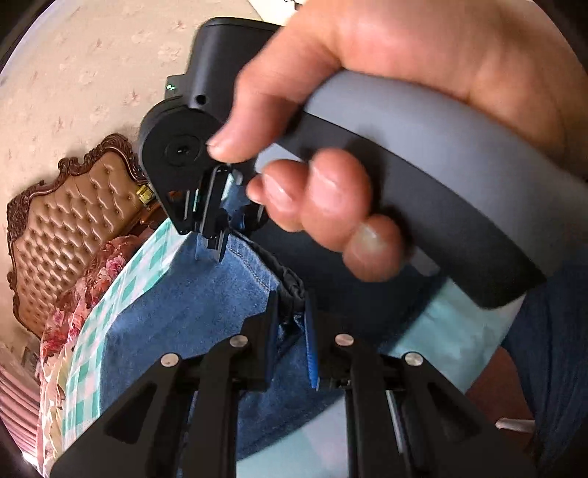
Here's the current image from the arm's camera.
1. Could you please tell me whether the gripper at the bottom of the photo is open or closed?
Mostly closed
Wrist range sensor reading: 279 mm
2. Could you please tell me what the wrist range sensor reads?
279 mm
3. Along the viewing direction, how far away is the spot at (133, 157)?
Around 1145 mm.
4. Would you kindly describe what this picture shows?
A black gripper and a second hand-held device are handling dark blue fabric on a bed with a checked sheet, with a tufted brown headboard in the background.
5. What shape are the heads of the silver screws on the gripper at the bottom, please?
The screw heads are round.
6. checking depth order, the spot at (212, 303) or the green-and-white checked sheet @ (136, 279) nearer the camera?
The spot at (212, 303).
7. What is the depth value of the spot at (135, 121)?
Around 1074 mm.
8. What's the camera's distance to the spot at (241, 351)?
Around 74 mm.
